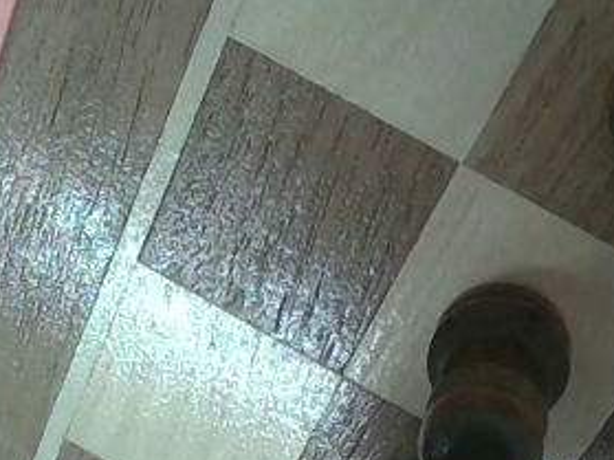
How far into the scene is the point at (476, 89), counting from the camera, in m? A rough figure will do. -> About 0.09 m
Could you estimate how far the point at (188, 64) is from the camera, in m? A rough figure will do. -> About 0.10 m
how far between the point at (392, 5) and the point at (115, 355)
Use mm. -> About 58 mm
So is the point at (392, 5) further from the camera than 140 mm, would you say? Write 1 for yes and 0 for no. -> 0
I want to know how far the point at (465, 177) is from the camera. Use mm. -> About 95 mm
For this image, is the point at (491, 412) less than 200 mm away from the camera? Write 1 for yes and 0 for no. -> 1
